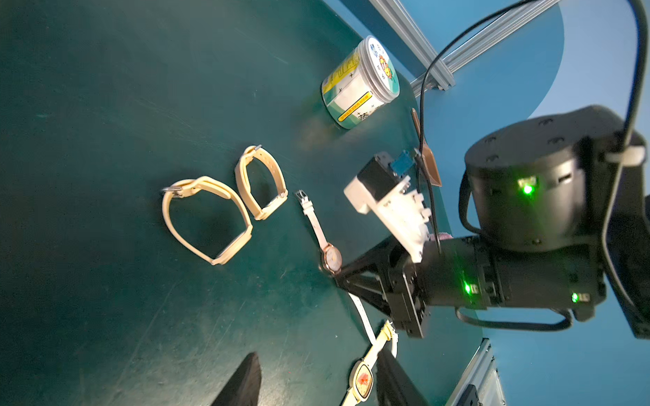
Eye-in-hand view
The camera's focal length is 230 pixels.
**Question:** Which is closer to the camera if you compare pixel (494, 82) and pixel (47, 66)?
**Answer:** pixel (47, 66)

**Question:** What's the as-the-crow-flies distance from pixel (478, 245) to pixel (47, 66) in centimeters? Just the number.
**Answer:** 32.0

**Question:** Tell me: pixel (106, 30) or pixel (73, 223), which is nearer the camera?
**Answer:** pixel (73, 223)

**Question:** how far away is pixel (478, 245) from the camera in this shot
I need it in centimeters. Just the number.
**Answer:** 18.4

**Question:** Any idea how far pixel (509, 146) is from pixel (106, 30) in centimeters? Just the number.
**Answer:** 29.2

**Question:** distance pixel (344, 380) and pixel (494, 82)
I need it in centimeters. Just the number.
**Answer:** 72.7

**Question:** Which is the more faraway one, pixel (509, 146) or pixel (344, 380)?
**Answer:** pixel (344, 380)

